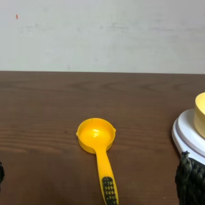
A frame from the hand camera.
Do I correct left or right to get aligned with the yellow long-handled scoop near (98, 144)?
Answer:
right
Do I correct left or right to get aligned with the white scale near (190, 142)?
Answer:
right
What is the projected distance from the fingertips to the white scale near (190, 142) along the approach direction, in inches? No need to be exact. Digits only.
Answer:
6
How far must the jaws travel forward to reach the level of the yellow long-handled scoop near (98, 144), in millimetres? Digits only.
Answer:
190
